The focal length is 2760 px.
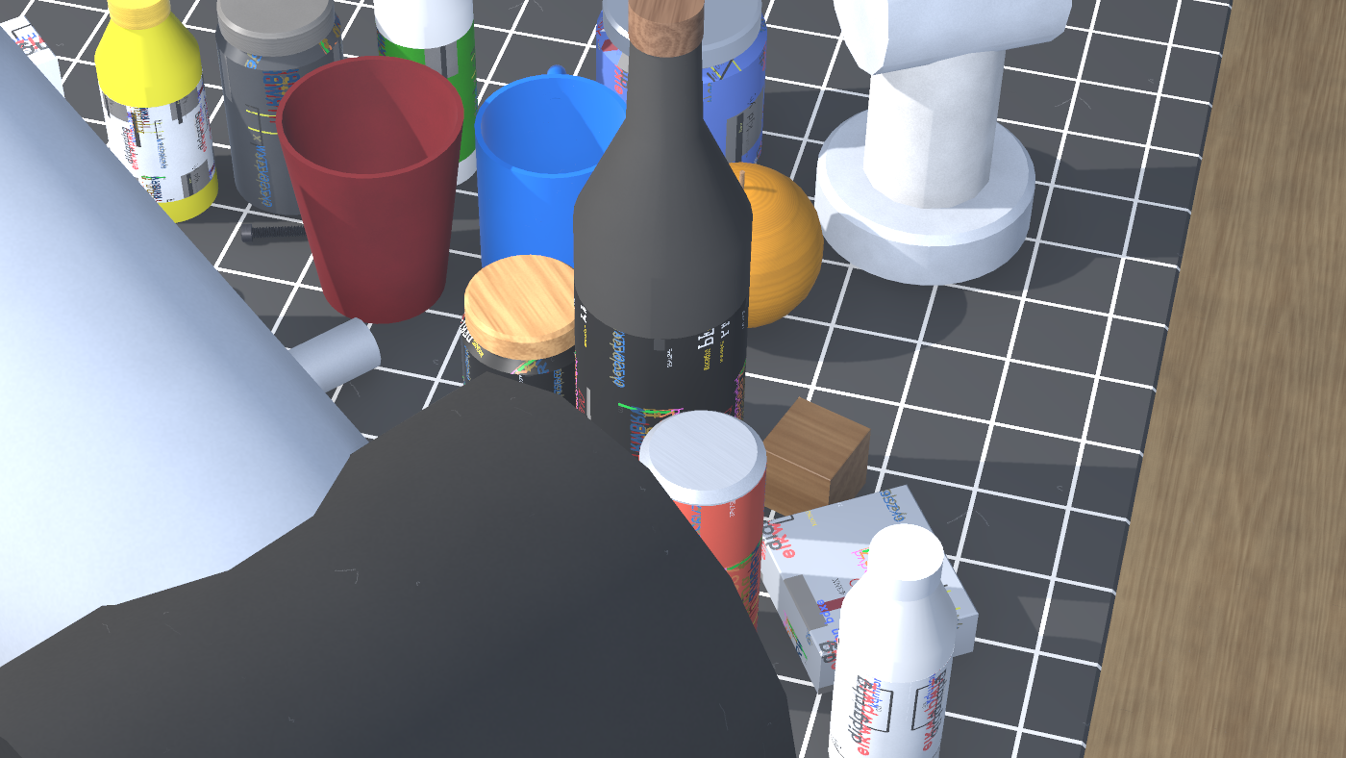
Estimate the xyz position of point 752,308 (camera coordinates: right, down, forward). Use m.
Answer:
(0.039, -0.034, 1.340)

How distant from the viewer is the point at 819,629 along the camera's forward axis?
121.2cm

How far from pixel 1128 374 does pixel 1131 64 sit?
0.241m

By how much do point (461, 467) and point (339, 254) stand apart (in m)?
0.884

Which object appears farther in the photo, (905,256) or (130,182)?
(905,256)

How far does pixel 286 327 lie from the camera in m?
1.377

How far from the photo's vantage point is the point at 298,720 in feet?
1.423

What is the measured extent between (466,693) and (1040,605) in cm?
84.2

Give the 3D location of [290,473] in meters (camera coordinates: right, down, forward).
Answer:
(-0.066, 0.016, 0.473)

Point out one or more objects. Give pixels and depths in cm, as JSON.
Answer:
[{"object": "bolt", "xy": [269, 232], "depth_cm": 141.6}, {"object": "bottle", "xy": [660, 246], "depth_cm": 113.2}]

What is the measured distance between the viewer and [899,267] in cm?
139.3

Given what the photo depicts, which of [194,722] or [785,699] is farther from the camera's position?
[785,699]

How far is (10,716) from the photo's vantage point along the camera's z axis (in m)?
0.436

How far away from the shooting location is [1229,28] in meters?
2.742

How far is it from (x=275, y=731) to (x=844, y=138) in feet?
3.363

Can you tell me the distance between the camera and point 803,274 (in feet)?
4.406

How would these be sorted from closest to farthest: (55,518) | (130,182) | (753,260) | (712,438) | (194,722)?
1. (194,722)
2. (55,518)
3. (130,182)
4. (712,438)
5. (753,260)

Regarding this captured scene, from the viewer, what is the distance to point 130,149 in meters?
1.394
